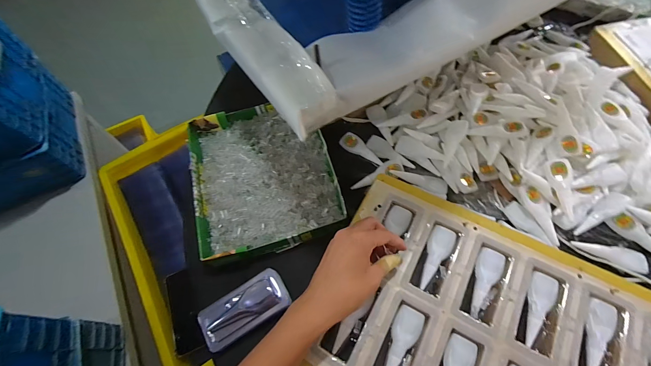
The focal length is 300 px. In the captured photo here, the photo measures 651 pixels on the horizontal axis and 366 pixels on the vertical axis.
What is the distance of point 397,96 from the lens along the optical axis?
0.52m

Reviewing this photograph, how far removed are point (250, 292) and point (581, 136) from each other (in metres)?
0.52

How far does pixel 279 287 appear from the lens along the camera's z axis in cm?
38.7

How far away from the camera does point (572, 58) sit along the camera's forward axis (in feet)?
1.71

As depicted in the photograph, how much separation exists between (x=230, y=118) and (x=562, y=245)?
547 millimetres

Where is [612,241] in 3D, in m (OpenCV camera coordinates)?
(0.389, 0.079, 0.403)

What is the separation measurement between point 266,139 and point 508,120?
15.24 inches

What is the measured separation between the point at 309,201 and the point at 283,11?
26.7cm

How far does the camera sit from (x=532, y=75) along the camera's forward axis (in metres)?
0.49

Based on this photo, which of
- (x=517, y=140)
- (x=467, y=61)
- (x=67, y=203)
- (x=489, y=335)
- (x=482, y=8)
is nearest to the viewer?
(x=489, y=335)

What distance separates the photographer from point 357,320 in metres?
0.35

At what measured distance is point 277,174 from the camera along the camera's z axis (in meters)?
0.47

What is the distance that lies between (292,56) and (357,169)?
0.654 feet

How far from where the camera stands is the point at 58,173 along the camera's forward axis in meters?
0.70

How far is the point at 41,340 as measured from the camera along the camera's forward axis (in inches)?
15.91

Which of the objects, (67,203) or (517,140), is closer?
(517,140)

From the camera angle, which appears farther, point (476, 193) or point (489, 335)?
point (476, 193)

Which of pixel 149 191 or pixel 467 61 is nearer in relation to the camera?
pixel 467 61

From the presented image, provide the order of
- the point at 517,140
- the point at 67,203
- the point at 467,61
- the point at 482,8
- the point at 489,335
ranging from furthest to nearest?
the point at 67,203, the point at 467,61, the point at 517,140, the point at 482,8, the point at 489,335

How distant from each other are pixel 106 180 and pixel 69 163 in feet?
0.29

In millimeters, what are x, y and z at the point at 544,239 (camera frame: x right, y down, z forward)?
(298, 76, 404)

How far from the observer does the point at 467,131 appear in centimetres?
45.3

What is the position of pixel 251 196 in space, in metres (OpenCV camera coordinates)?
(-0.115, 0.020, 0.461)
